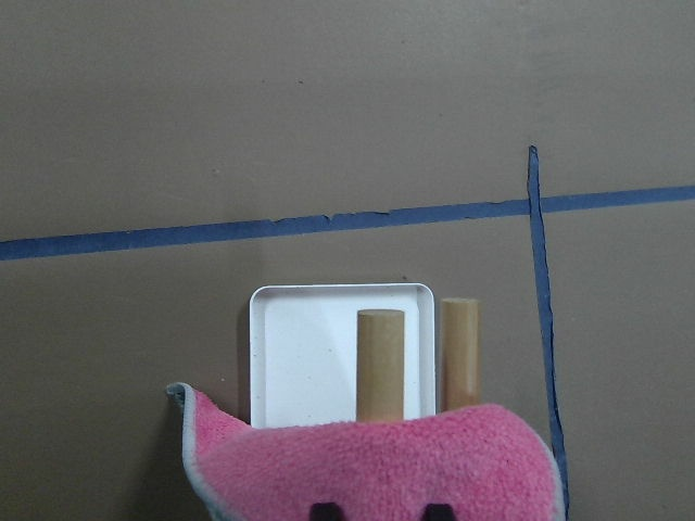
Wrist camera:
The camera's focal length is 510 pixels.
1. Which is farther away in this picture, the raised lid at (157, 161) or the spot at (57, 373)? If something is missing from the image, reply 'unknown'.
unknown
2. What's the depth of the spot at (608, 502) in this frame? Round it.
33 centimetres.
